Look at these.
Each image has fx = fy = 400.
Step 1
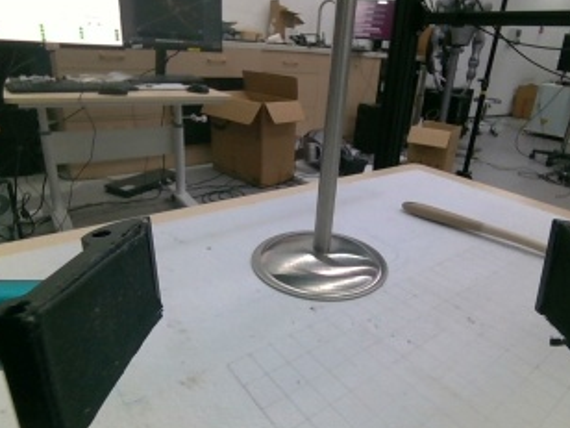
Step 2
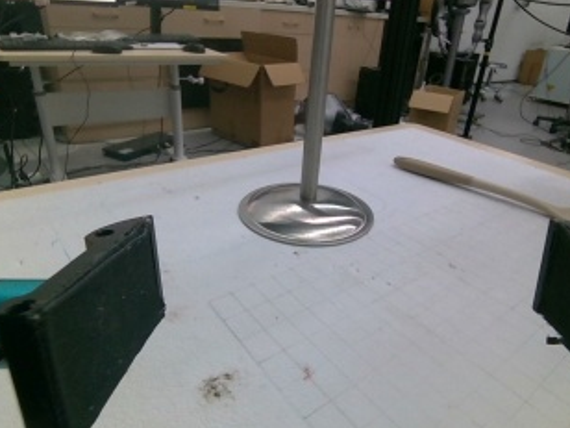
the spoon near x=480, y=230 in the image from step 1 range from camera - 52.5 centimeters
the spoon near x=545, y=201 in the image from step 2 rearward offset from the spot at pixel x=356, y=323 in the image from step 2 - 22.2 centimeters
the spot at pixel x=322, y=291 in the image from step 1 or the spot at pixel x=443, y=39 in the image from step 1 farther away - the spot at pixel x=443, y=39 in the image from step 1
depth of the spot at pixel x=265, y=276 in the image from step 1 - 40.1 centimeters
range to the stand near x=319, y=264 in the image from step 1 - 42.3 centimeters
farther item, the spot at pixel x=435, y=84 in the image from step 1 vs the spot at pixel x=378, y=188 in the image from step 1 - the spot at pixel x=435, y=84 in the image from step 1
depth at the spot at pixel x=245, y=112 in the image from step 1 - 212.3 centimeters
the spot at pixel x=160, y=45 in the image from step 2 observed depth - 163.0 centimeters
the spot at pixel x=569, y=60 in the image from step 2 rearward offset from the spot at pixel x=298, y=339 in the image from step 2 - 306.9 centimeters
